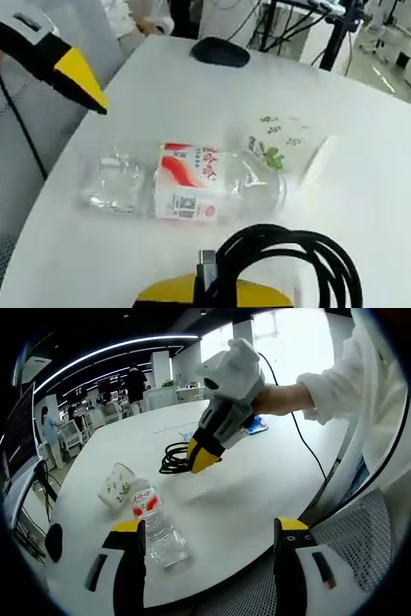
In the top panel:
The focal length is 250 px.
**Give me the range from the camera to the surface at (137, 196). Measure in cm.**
20.2 centimeters

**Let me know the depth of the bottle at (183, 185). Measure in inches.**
6.7 inches

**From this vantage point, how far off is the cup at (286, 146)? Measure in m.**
0.212 meters

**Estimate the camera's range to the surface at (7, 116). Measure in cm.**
19.7 centimeters

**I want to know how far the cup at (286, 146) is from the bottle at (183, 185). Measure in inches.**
3.9 inches

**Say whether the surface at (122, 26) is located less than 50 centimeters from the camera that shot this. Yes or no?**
no

